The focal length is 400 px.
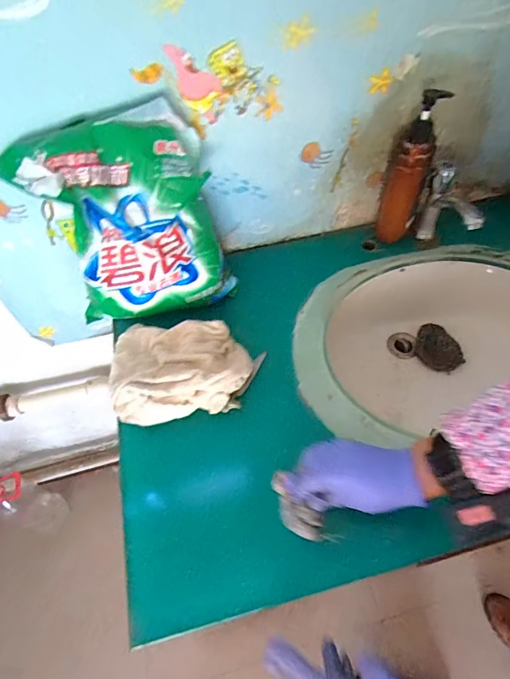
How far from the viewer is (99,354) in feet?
2.893

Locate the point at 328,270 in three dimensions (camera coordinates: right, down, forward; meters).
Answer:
(0.133, -0.124, 0.720)

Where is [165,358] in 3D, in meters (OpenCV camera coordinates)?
(-0.119, 0.027, 0.534)

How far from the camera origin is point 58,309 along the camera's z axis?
0.722 m

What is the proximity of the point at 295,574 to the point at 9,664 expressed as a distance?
3.949 feet

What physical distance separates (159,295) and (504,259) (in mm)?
563

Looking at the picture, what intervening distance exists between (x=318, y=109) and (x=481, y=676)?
4.032 ft

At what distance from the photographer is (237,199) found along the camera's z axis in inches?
25.01

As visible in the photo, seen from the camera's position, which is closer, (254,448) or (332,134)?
(254,448)

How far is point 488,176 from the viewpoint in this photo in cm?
70.1

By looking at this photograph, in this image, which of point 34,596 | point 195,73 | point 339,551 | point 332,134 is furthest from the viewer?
point 34,596

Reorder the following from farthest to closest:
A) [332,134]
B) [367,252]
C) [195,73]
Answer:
[367,252] > [332,134] > [195,73]

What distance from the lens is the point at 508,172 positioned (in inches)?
27.39

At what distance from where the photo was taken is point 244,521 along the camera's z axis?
460 mm

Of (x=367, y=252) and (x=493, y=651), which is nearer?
(x=367, y=252)

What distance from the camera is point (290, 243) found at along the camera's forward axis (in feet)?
2.350

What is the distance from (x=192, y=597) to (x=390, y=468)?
9.77 inches

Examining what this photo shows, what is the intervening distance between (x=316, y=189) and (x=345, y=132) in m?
0.093

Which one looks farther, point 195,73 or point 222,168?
point 222,168

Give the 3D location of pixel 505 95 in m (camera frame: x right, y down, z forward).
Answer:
(0.358, -0.349, 0.576)

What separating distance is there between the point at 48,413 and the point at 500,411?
91.5 centimetres

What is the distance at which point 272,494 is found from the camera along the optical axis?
0.473 meters

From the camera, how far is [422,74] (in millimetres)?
538
